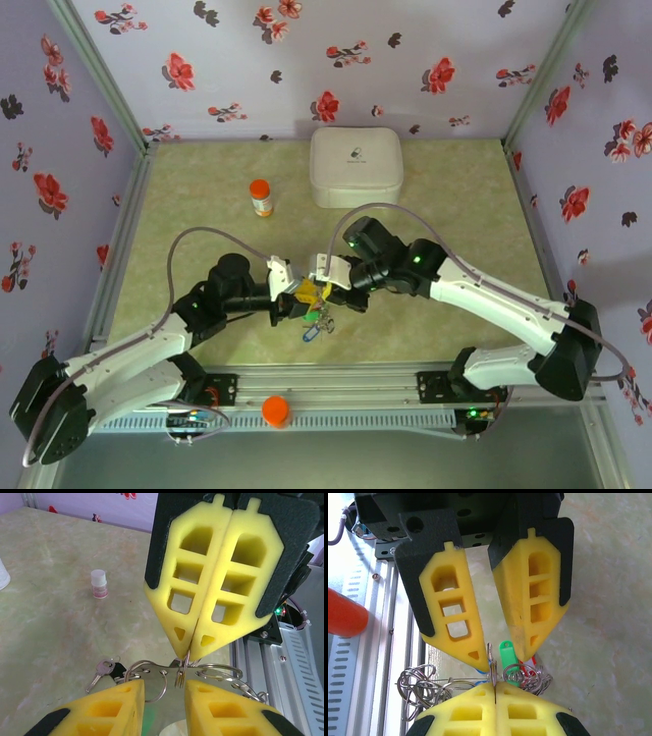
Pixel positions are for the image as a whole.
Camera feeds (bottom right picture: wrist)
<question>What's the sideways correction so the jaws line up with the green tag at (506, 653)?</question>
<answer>1.9 cm to the right</answer>
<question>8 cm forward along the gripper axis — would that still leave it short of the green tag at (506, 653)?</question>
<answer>yep</answer>
